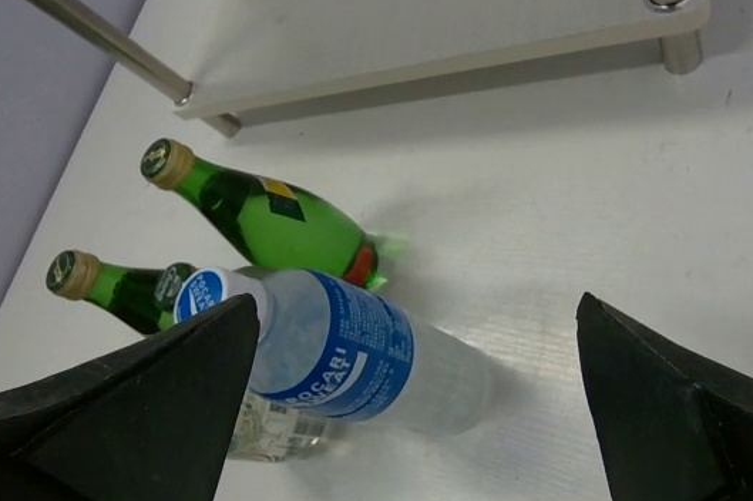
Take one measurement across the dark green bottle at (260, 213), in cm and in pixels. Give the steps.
Real span: about 5.2 cm
Edge pixels: (244, 256), (273, 180)
Apparent span = sqrt((273 - 244)^2 + (256 - 180)^2) = 81 px
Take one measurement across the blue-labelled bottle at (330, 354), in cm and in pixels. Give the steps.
Real span: about 6.0 cm
Edge pixels: (314, 413), (349, 285)
Apparent span = sqrt((349 - 314)^2 + (413 - 285)^2) = 133 px
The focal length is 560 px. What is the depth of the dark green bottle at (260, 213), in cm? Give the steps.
Depth = focal length * real span / apparent span = 560 * 5.2 / 81 = 36.0 cm
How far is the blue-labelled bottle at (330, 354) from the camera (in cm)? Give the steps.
Depth = focal length * real span / apparent span = 560 * 6.0 / 133 = 25.3 cm
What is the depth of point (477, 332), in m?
0.38
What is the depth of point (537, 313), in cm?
36.5
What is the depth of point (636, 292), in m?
0.34
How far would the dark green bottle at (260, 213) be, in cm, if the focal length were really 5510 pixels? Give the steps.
Depth = focal length * real span / apparent span = 5510 * 5.2 / 81 = 353.7 cm
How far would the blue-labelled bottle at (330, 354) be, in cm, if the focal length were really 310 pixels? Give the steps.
Depth = focal length * real span / apparent span = 310 * 6.0 / 133 = 14.0 cm
